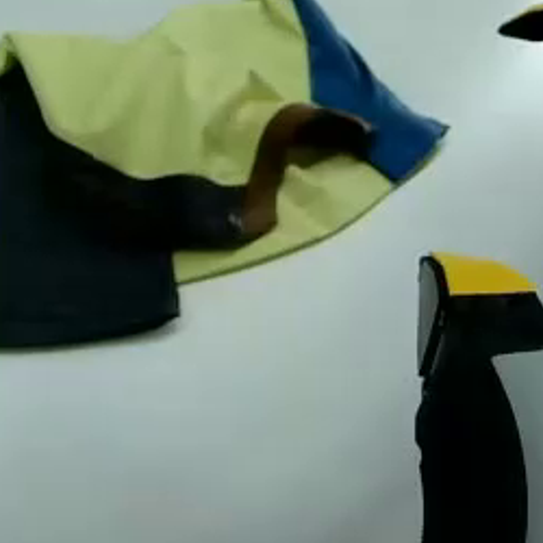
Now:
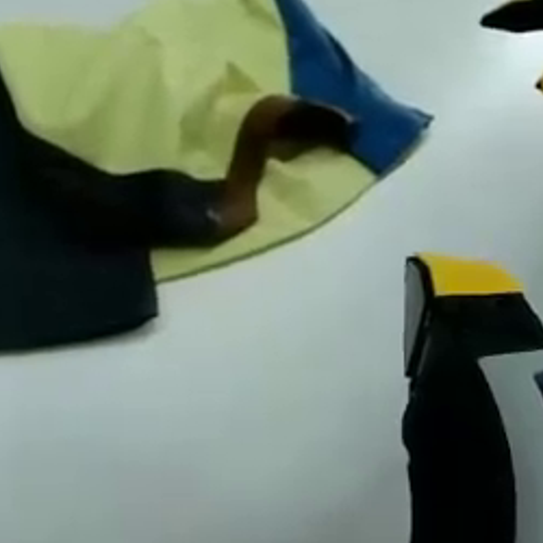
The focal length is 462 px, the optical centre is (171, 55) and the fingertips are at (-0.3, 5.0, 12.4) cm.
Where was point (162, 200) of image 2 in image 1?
[185, 205]
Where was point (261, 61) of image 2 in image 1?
[282, 70]
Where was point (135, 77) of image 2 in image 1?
[159, 84]
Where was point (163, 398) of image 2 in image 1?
[183, 396]
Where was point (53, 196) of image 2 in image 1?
[78, 199]
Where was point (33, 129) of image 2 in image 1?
[60, 134]
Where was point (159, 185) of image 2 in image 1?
[182, 190]
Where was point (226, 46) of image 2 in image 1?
[248, 55]
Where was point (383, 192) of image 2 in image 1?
[399, 200]
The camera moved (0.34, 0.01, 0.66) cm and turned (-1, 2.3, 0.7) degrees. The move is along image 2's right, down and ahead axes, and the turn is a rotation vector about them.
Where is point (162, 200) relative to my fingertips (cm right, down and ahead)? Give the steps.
In image 1: (185, 205)
Lens distortion: small
Corrected for the turn = (185, 205) rotated by (1, -2.3, -0.7) degrees = (168, 196)
Shift in x = 168 - 162 = 6 px, too small to triangulate
Estimated depth: about 21.1 cm
Right of the camera: about -0.4 cm
Down from the camera: about 6.8 cm
From the fingertips = (right, down, depth) - fingertips = (-0.4, 6.8, 21.1) - (-0.3, 5.0, 12.4) = (-0.1, 1.8, 8.7) cm
Would closing now pinch that exact spot? no
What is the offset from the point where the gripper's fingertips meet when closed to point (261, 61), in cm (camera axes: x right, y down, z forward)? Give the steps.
In image 1: (282, 70)
Lens distortion: small
Corrected for the turn = (282, 70) rotated by (1, -2.3, -0.7) degrees = (263, 61)
Shift in x = 263 - 261 = 2 px, too small to triangulate
Estimated depth: about 34.3 cm
Right of the camera = (x - centre x) * depth / focal length = (261 - 171) * 34.3 / 462 = 6.7 cm
Down from the camera = (y - centre y) * depth / focal length = (61 - 55) * 34.3 / 462 = 0.4 cm
From the fingertips = (right, down, depth) - fingertips = (6.7, 0.4, 34.3) - (-0.3, 5.0, 12.4) = (7.0, -4.6, 21.9) cm
Would closing now pinch that exact spot? no
